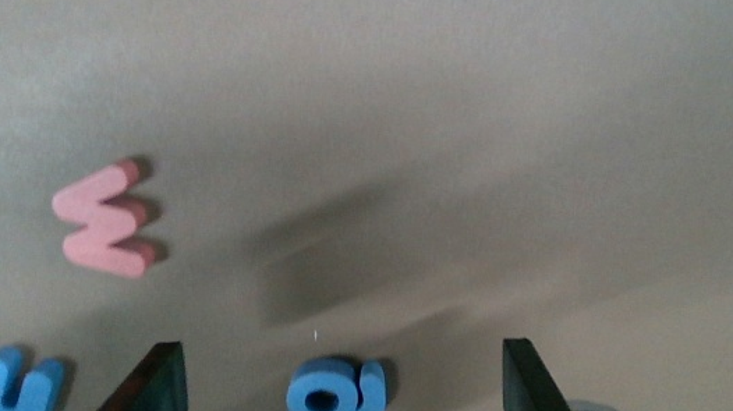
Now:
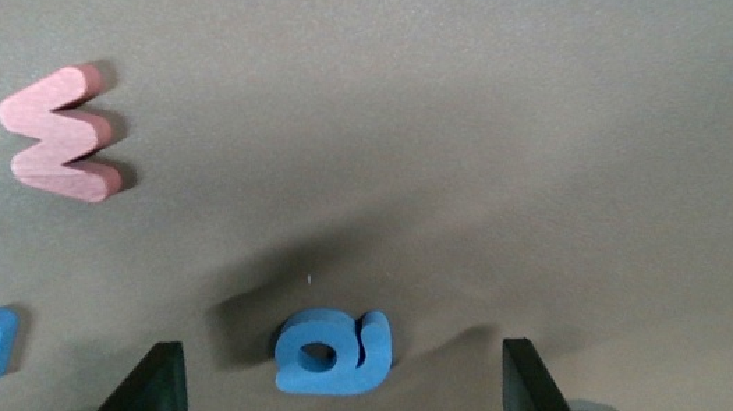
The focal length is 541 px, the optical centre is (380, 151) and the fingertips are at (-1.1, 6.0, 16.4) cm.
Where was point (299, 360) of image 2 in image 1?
[306, 404]
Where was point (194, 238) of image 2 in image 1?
[217, 302]
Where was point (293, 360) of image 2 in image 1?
[301, 404]
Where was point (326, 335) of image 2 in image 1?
[329, 383]
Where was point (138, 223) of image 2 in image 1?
[170, 290]
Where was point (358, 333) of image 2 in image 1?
[357, 381]
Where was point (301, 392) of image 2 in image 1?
out of view
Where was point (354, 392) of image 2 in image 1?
out of view
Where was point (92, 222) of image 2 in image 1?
[132, 292]
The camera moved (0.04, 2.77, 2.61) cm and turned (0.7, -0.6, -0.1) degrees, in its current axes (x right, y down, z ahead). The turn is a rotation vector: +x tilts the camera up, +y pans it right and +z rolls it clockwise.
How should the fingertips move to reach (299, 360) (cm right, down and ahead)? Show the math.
In image 1: (306, 404)
Lens distortion: small
Corrected for the turn = (306, 404) rotated by (-0.7, 0.6, 0.1) degrees = (311, 412)
Shift in y = 412 - 360 = 52 px
Pixels from centre = 412 - 151 = 261 px
Depth = (focal length × move down - pixels from centre × move ahead) / shift = (541 × 2.77 - 261 × 2.61) / 52 = (1498.57 - 681.21) / 52 = 817.36 / 52 = 15.7 cm
Right of the camera = (x - centre x) × depth / focal length = (299 - 380) × 15.7 / 541 = -2.4 cm
Down from the camera = (y - centre y) × depth / focal length = (360 - 151) × 15.7 / 541 = 6.1 cm
From the fingertips = (right, down, depth) - fingertips = (-2.4, 6.1, 15.7) - (-1.1, 6.0, 16.4) = (-1.3, 0.1, -0.7) cm
Between the fingers? yes
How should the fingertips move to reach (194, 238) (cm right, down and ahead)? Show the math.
In image 1: (217, 302)
Lens distortion: small
Corrected for the turn = (217, 302) rotated by (-0.7, 0.6, 0.1) degrees = (222, 308)
Shift in y = 308 - 238 = 70 px
Pixels from centre = 308 - 151 = 157 px
Depth = (focal length × move down - pixels from centre × move ahead) / shift = (541 × 2.77 - 157 × 2.61) / 70 = (1498.57 - 409.77) / 70 = 1088.8 / 70 = 15.6 cm
Right of the camera = (x - centre x) × depth / focal length = (194 - 380) × 15.6 / 541 = -5.4 cm
Down from the camera = (y - centre y) × depth / focal length = (238 - 151) × 15.6 / 541 = 2.5 cm
From the fingertips = (right, down, depth) - fingertips = (-5.4, 2.5, 15.6) - (-1.1, 6.0, 16.4) = (-4.3, -3.5, -0.8) cm
Between the fingers? no
